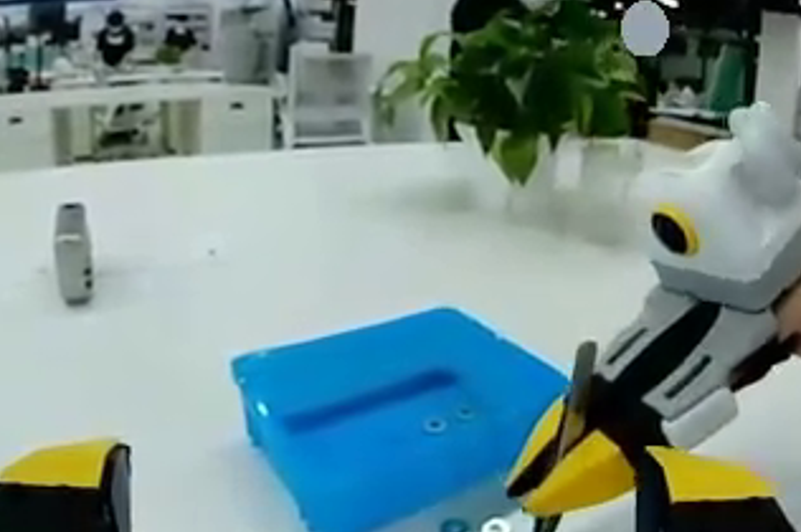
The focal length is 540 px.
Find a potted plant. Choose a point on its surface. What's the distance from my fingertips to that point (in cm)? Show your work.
Where the fingertips would meet: at (407, 443), depth ≈ 11.6 cm
Potted plant: at (543, 77), depth ≈ 68.1 cm
Forward = object depth - fingertip depth = 68.1 - 11.6 = 56.5 cm
Right of the fingertips ≈ 19.7 cm
Down from the fingertips ≈ -21.3 cm
Total distance = √(forward² + right² + down²) = √(56.5² + 19.7² + (-21.3)²) = 63.5 cm
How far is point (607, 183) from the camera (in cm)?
64.7
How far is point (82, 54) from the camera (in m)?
4.347
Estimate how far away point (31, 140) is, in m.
2.068
